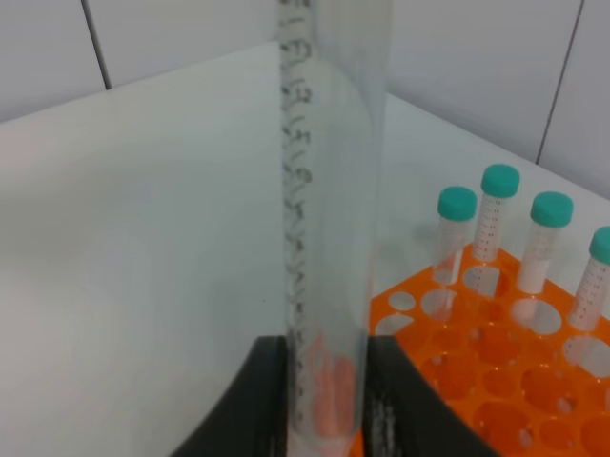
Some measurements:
Operator: Estimate depth: the spot at x=166, y=242. (Unit: centimeters) Roughly is fine.
Robot: Somewhere near 48 cm.
Operator: Q: distance between the spot at x=185, y=220 and the spot at x=166, y=242 in centimeters? Roughly is fine.
Robot: It comes to 3 cm.
Operator: which one closer to camera, the spot at x=185, y=220 or the spot at x=14, y=109?
Robot: The spot at x=185, y=220, I think.
Operator: Looking at this photo, what's the depth of the spot at x=7, y=109 in centimeters? Roughly is fine.
Robot: I'd estimate 65 cm.
Operator: Tell me the distance from the viewpoint to the spot at x=47, y=71. (Unit: centimeters) Roughly is fine.
Robot: The camera is 65 cm from the spot at x=47, y=71.
Operator: Is the gap between the camera and the spot at x=434, y=242 smaller than 35 cm?
Robot: No
